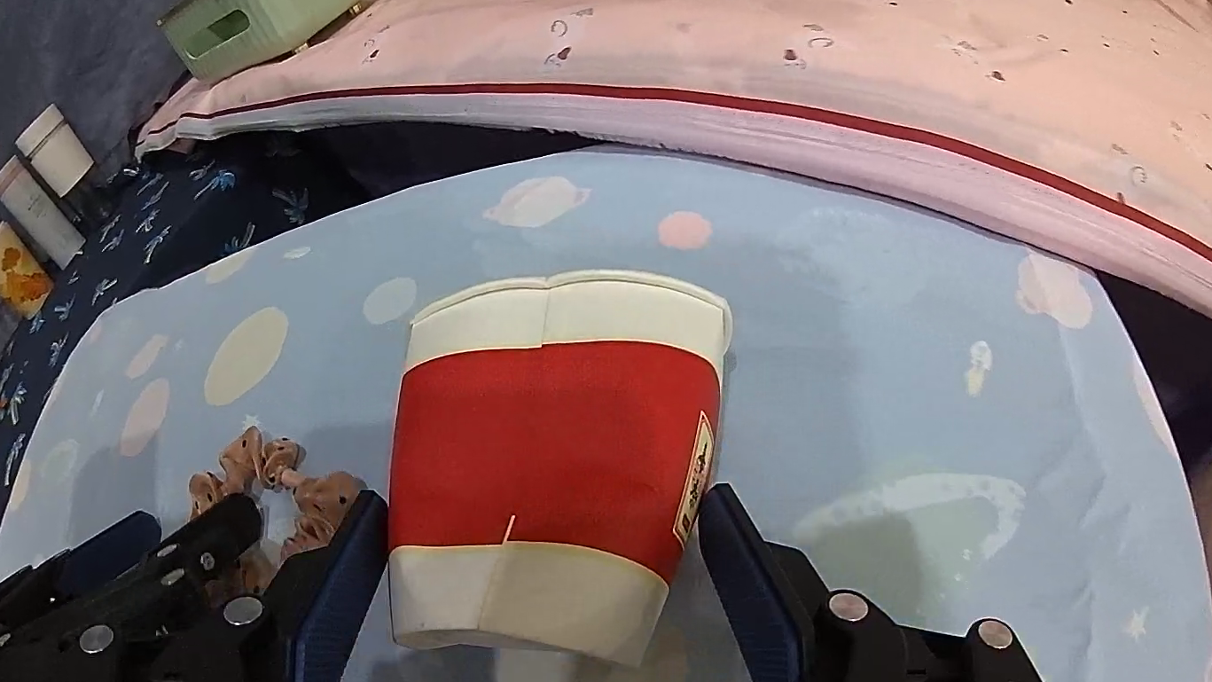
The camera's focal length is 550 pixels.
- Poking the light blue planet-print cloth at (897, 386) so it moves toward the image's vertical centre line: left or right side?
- Right
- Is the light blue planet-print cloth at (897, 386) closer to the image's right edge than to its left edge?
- Yes
